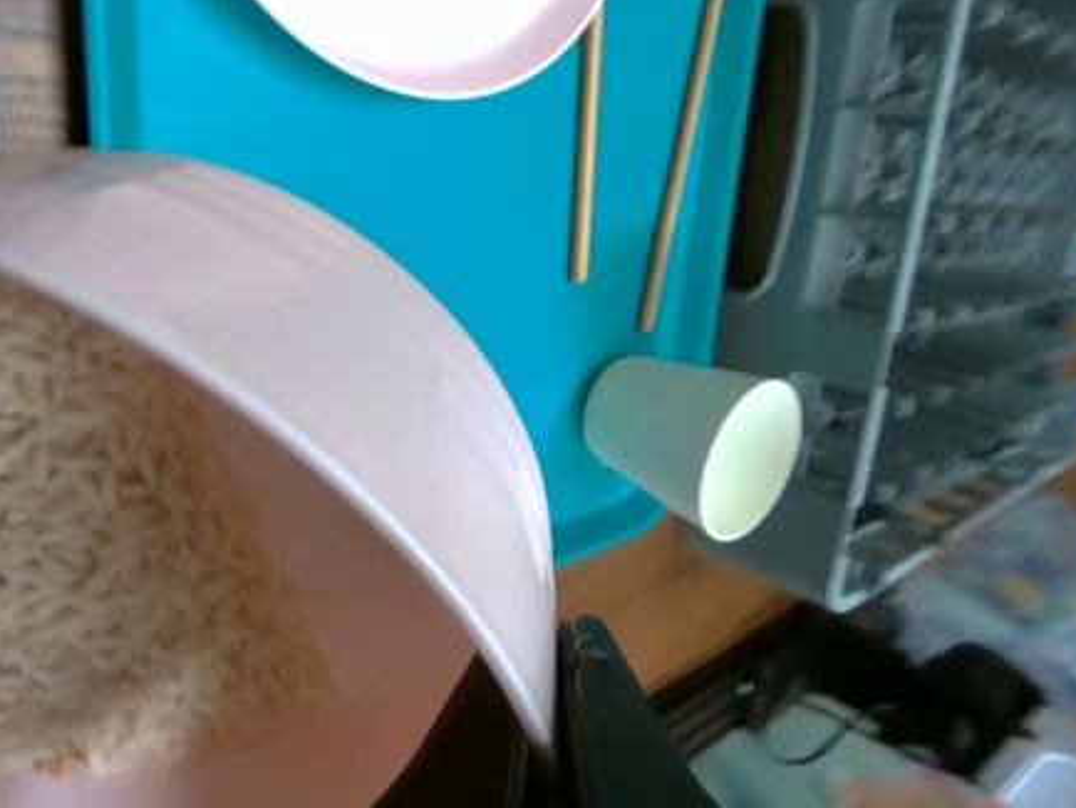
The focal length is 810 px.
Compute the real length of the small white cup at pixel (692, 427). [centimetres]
10.1
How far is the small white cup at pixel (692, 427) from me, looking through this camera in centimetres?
34.8
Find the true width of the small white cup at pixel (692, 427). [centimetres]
6.7
